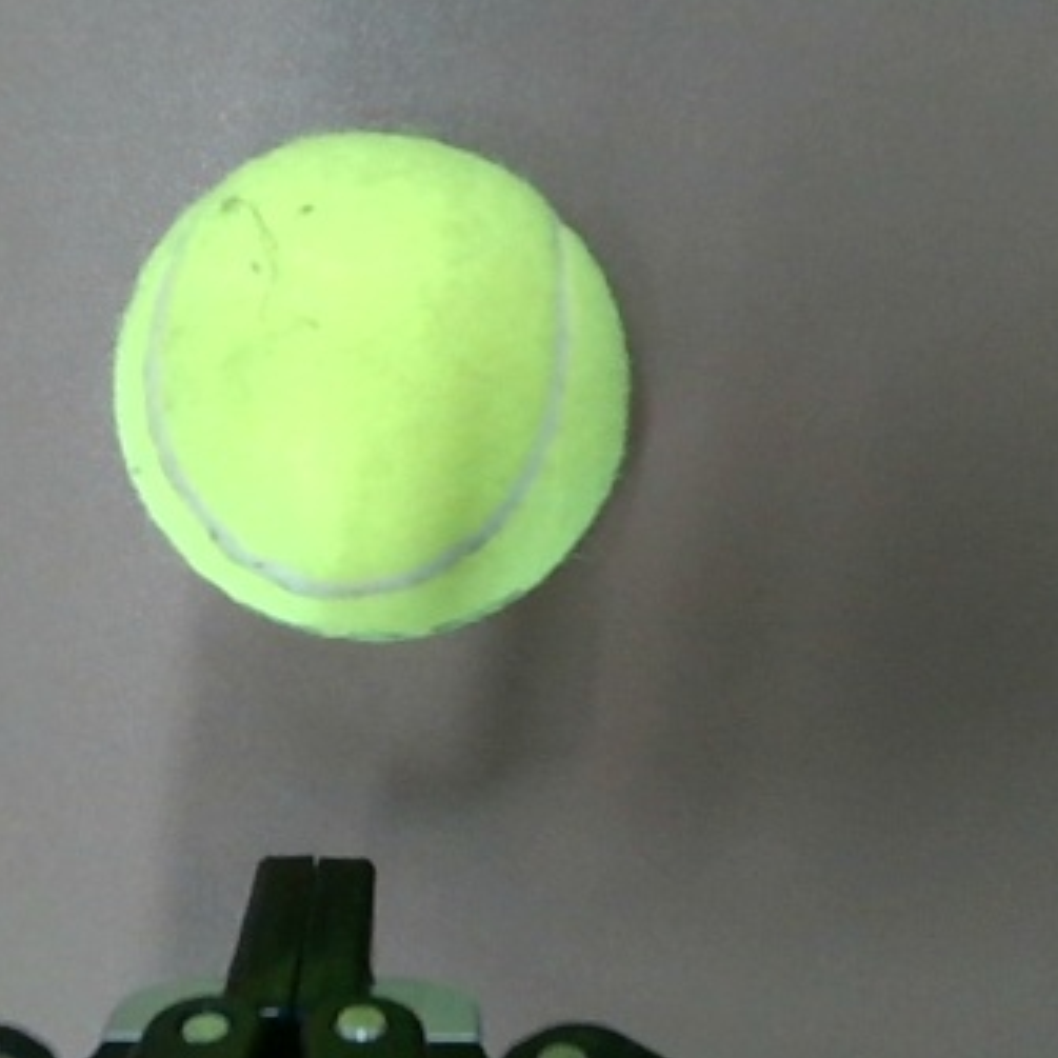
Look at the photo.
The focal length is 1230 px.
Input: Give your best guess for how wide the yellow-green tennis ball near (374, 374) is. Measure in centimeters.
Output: 6.8
